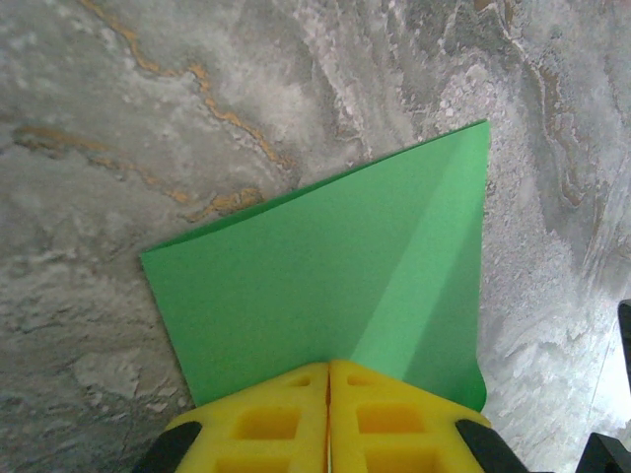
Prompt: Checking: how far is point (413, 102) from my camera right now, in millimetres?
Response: approx. 88 millimetres

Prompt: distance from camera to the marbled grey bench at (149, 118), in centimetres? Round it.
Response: approx. 5 centimetres

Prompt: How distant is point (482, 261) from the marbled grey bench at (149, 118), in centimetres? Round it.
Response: approx. 11 centimetres

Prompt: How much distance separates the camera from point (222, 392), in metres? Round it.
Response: approx. 0.07 metres

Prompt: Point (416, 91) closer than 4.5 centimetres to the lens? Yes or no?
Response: no

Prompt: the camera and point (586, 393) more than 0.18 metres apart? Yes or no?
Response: yes

